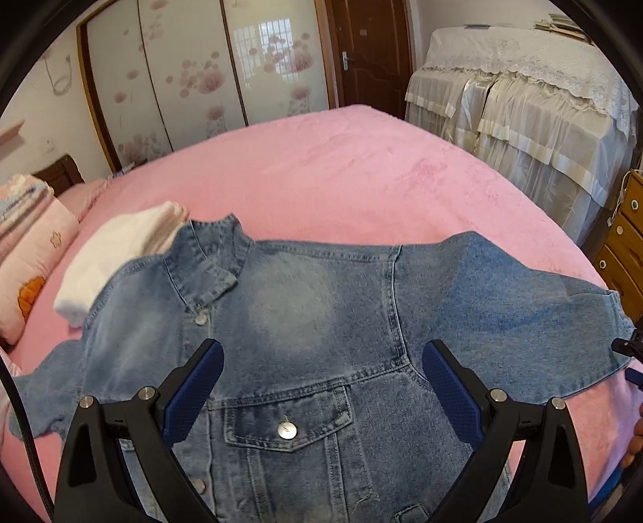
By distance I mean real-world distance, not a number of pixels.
The estimated distance from the spot at pixel (281, 128) to the spot at pixel (229, 396) is 1143 mm.
The spot at pixel (271, 155) has a depth from the camera of 722 mm.
Measured point to point, the spot at pixel (396, 285) and the spot at pixel (256, 394) are 197 mm apart.
The actual distance between the spot at pixel (271, 155) and the spot at pixel (469, 235) is close to 666 mm.
How much farther the spot at pixel (231, 274) is than the spot at pixel (469, 235) from the camera: 84 mm.
